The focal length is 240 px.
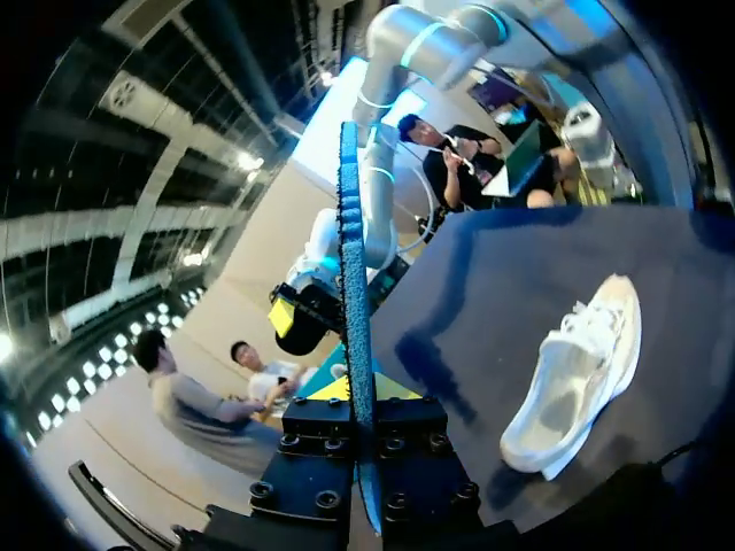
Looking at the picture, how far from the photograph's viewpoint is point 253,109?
12.583 ft

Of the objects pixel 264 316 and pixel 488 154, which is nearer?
pixel 488 154

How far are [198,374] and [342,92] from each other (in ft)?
8.935

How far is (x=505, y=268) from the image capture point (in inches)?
20.53

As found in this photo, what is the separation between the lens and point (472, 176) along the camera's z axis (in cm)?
124.3

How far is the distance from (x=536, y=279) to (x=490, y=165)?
3.695 ft

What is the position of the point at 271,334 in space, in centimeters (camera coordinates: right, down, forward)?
(-104.7, 60.1, 253.0)

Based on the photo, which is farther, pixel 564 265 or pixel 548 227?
pixel 548 227

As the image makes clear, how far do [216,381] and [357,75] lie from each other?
2881 millimetres

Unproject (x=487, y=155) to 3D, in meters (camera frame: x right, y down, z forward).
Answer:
(0.754, -0.775, 1.219)

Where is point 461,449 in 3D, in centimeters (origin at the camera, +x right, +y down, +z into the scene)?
(16.4, 28.9, 31.9)

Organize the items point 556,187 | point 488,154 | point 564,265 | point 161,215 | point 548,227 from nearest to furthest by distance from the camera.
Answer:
point 564,265 → point 548,227 → point 556,187 → point 488,154 → point 161,215

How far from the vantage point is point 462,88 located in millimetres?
1805

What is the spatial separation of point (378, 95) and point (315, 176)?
182.3 centimetres

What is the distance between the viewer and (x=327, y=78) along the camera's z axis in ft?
14.560

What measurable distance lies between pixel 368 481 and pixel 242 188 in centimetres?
695.1

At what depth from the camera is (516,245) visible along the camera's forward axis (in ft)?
1.735

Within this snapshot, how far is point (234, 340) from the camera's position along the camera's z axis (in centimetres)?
226.0

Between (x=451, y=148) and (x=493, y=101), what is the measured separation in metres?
1.322

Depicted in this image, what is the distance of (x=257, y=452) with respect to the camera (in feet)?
2.393

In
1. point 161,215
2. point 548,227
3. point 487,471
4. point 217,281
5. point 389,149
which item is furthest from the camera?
point 161,215

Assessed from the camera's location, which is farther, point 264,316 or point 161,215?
point 161,215

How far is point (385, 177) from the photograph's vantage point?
1.858 feet
